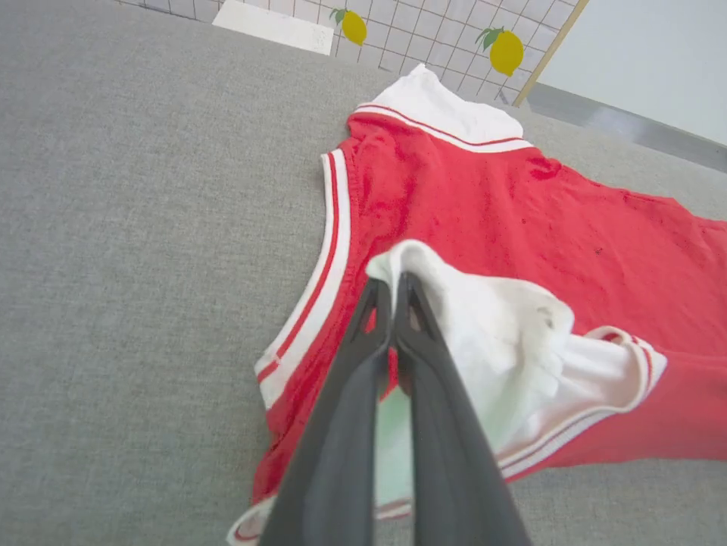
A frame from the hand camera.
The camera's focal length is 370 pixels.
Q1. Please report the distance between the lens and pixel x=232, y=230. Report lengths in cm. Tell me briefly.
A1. The range from the camera to pixel x=232, y=230 is 21.6 cm.

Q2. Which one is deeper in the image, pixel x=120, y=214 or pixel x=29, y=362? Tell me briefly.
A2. In this photo, of pixel x=29, y=362 and pixel x=120, y=214, the more distant one is pixel x=120, y=214.

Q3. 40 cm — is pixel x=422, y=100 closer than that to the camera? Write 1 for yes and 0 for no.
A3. 1

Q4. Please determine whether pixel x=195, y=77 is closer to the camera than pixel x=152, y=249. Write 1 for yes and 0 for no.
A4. 0

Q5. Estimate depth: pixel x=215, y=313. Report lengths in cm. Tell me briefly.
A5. The depth of pixel x=215, y=313 is 19.1 cm.

